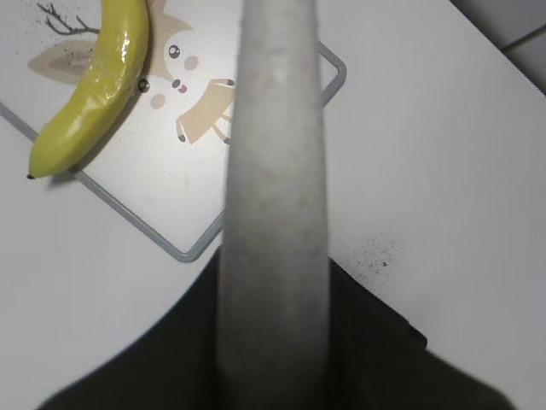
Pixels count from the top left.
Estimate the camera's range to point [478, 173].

I'd estimate 37.0 cm.

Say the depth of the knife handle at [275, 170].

Maybe 7.8 cm.

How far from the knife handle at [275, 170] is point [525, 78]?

That's roughly 37.9 cm.

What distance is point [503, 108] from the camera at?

Estimated at 37.1 cm.

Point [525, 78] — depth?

Point [525, 78] sits about 37.1 cm away.

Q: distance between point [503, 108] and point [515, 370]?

It comes to 22.9 cm.

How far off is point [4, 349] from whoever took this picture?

It's 35.7 cm away.

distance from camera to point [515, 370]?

Estimated at 36.9 cm.

